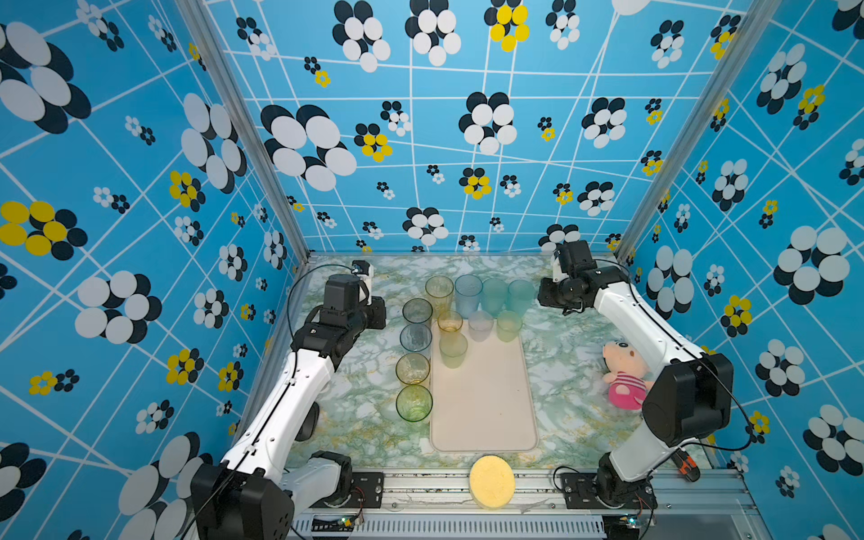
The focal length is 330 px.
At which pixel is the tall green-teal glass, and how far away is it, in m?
(517, 299), 0.990 m
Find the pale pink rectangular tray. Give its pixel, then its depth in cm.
(476, 410), 85.8 cm
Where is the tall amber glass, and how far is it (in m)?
(440, 296), 0.933 m
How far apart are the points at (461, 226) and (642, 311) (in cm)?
74.0
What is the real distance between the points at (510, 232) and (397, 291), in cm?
46.5
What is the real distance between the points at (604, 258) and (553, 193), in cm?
34.7
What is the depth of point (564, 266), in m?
0.71
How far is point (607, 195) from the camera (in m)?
1.07
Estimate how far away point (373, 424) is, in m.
0.85
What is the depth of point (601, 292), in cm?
59.5
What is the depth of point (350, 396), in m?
0.90
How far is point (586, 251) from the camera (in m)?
0.69
